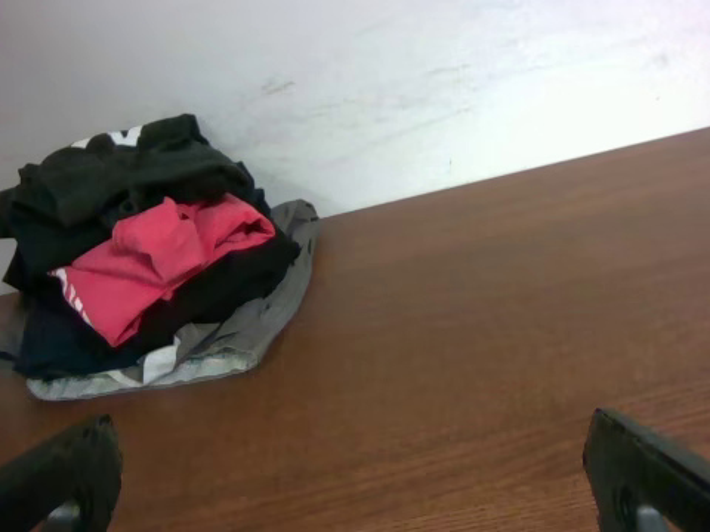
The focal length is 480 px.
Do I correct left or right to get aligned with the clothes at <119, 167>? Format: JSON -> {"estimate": "left"}
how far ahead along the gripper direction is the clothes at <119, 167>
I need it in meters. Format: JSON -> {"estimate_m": 0.307}
